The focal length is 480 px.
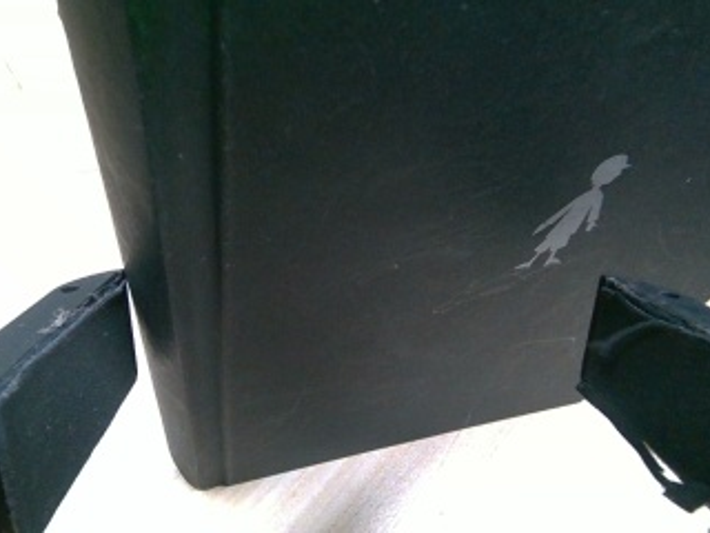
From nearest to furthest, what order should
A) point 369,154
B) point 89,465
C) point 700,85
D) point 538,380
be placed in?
point 369,154
point 700,85
point 89,465
point 538,380

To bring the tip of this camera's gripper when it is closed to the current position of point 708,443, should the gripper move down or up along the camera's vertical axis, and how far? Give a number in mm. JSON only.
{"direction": "down", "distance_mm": 19}

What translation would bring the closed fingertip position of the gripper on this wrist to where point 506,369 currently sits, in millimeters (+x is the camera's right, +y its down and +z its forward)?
(44, 23, 32)

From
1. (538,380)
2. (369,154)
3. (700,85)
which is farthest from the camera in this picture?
(538,380)

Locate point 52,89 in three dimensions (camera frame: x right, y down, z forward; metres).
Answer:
(-0.168, -0.098, 0.252)

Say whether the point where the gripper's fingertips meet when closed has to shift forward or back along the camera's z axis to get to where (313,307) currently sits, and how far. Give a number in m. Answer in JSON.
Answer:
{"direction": "back", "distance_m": 0.030}

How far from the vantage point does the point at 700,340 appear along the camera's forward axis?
0.251ft

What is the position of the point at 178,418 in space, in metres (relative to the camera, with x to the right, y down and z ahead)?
(-0.040, 0.034, 0.106)

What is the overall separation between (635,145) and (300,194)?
0.056 metres

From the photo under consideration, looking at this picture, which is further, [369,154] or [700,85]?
[700,85]

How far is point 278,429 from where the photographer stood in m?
0.119

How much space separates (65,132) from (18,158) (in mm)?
27

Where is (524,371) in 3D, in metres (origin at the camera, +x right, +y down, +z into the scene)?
(0.052, 0.032, 0.153)

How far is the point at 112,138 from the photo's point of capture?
0.060 metres

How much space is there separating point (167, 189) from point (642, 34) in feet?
0.213

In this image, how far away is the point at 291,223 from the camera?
0.068m

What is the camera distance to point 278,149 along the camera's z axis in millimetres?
59

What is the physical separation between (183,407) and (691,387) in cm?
8.9

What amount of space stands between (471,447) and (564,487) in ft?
0.109

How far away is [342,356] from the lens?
97mm

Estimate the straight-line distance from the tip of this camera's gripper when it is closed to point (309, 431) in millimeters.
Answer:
42

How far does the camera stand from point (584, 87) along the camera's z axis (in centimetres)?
6.9

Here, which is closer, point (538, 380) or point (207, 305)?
point (207, 305)

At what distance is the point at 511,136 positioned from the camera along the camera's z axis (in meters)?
0.071

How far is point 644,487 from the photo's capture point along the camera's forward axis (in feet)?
0.584

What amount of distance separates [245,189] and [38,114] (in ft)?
0.792

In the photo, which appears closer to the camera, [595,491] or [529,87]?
[529,87]
